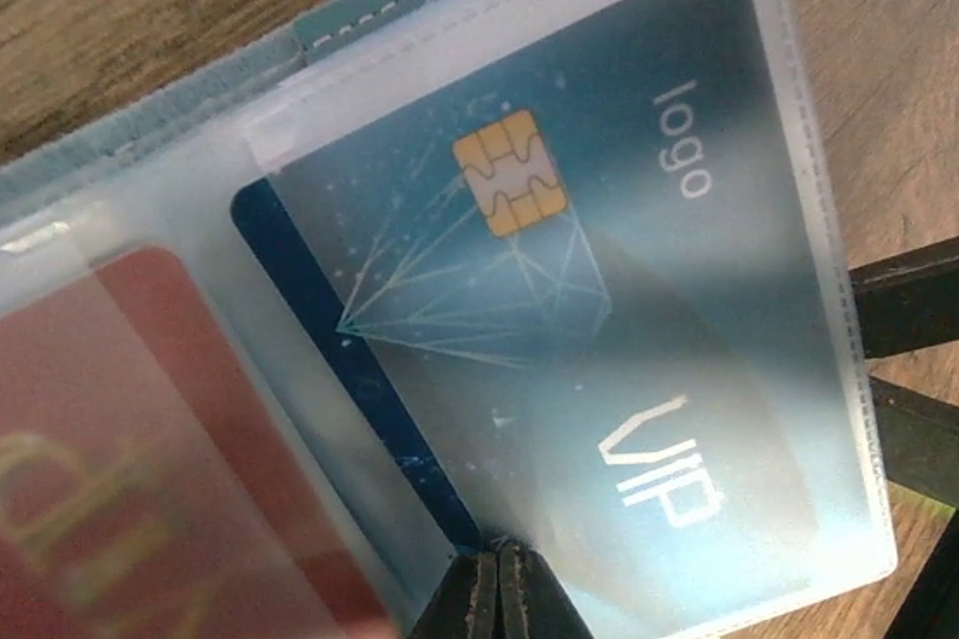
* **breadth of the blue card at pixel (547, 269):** 5.3 centimetres.
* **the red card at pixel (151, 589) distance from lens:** 6.1 centimetres.
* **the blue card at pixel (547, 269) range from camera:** 7.3 centimetres.
